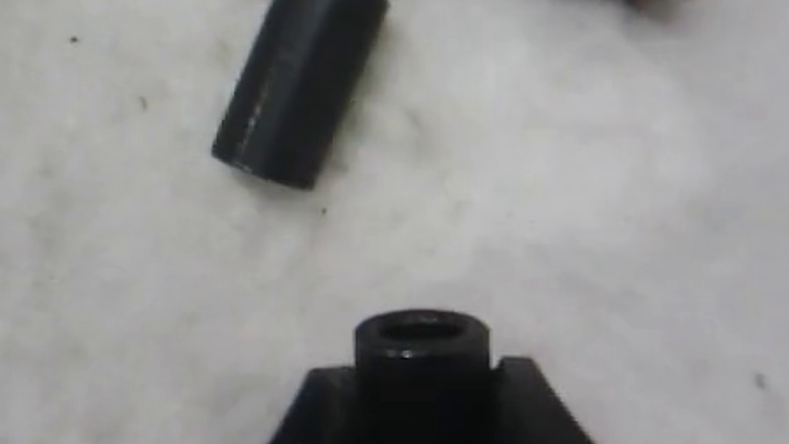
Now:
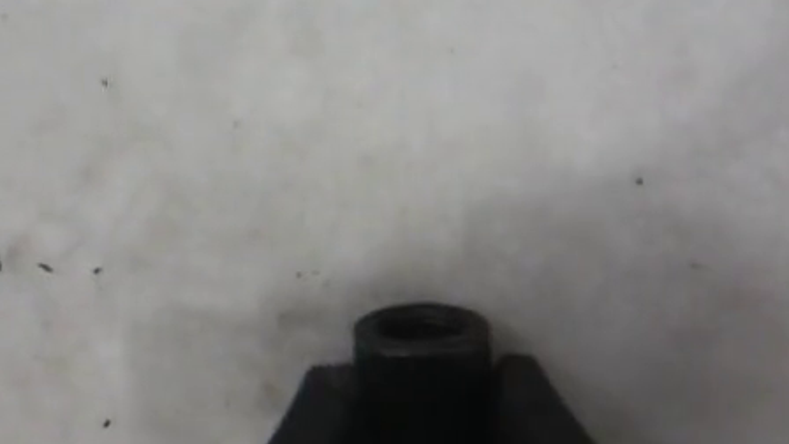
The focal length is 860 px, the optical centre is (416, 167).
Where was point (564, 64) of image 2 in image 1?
out of view
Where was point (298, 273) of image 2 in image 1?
out of view
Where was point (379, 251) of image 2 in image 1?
out of view
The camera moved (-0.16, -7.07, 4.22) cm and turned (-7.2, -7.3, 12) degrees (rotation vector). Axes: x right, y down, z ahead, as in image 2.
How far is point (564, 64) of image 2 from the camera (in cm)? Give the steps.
In image 1: out of view, so can't triangulate
Depth by eye ≈ 11.5 cm
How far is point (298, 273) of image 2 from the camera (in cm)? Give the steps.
In image 1: out of view, so can't triangulate
Depth by eye ≈ 12.1 cm
